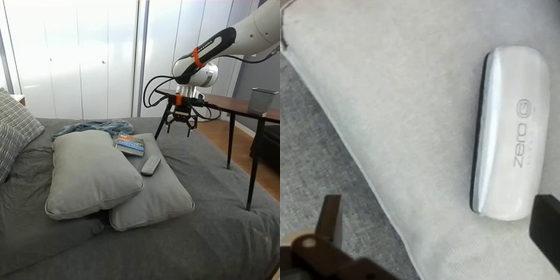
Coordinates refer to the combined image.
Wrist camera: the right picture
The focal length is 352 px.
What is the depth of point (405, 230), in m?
0.40
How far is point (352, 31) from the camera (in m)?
0.35
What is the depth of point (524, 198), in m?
0.33
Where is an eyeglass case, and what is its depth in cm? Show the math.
Position in the image: (514, 134)
Endpoints: (502, 219), (521, 46)
Size in the image = √((521 − 502)² + (219 − 46)²) = 174 px
Actual size ≈ 16.0 cm
Distance = focal length × actual size ÷ size in the image = 352 × 16.0 ÷ 174 = 32.4 cm
